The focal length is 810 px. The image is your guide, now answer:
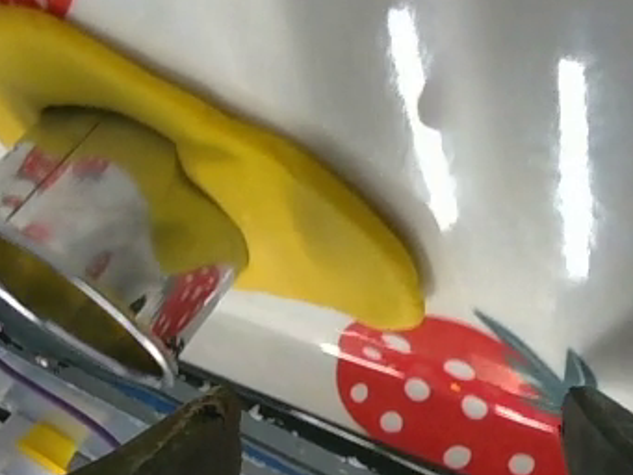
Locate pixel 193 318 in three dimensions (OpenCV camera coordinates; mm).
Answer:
(-26, 17, 174)

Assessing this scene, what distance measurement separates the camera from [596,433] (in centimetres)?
11.5

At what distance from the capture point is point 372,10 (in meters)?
0.11

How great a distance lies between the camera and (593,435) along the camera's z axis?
0.387ft

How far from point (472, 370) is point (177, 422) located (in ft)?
0.25

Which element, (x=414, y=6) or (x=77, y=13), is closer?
(x=414, y=6)

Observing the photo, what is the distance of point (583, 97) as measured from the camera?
0.10 m

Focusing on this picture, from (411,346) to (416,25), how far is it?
95mm

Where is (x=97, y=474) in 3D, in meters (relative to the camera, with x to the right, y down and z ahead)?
(-0.027, 0.030, 0.102)

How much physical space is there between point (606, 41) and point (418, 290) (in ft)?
0.23

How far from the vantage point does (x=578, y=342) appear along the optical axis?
5.49 inches

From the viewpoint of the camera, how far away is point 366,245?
14.2cm

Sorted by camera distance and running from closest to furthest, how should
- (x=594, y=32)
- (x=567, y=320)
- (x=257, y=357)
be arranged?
1. (x=594, y=32)
2. (x=567, y=320)
3. (x=257, y=357)

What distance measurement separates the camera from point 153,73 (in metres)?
0.15

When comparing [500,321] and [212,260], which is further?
[212,260]

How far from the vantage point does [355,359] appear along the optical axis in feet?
0.68

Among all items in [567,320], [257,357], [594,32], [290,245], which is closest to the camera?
[594,32]

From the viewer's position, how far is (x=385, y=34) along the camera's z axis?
0.353 ft

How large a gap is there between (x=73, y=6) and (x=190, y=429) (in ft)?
0.26

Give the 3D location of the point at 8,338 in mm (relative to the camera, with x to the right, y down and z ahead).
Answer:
(-185, 63, 505)

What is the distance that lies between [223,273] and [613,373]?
0.277 ft

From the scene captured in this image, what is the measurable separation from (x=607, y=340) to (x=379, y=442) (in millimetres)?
108

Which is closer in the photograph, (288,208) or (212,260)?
(288,208)
